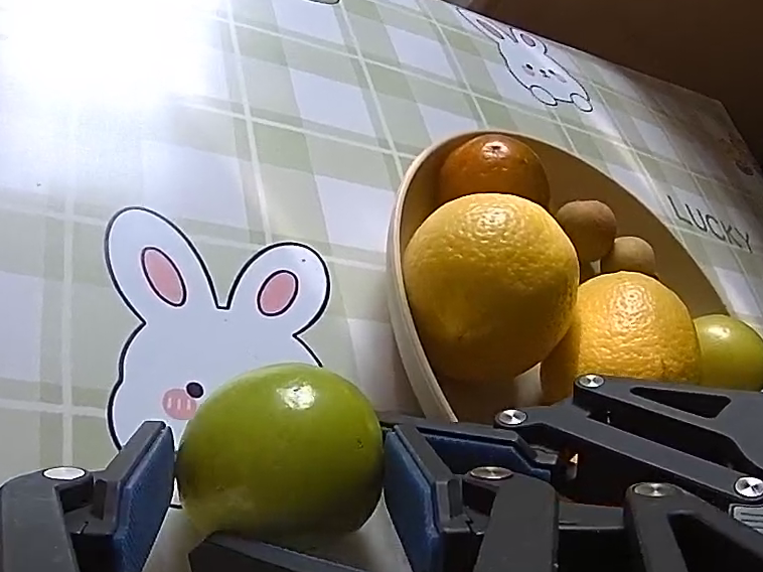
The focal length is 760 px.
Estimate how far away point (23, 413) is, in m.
0.173
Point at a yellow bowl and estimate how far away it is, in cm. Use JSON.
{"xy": [438, 393], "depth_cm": 19.6}
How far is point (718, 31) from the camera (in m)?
0.548
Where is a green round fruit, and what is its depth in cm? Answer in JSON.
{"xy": [281, 447], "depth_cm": 13.9}
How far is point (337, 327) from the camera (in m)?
0.232
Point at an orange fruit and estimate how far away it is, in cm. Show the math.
Location: (488, 161)
Edges: (440, 168), (544, 171)
Span in pixels = √((544 - 440)² + (171 - 168)²) = 104 px
True span ≈ 3.7 cm
Distance = focal length · true span / span in pixels = 760 · 3.7 / 104 = 27.0 cm
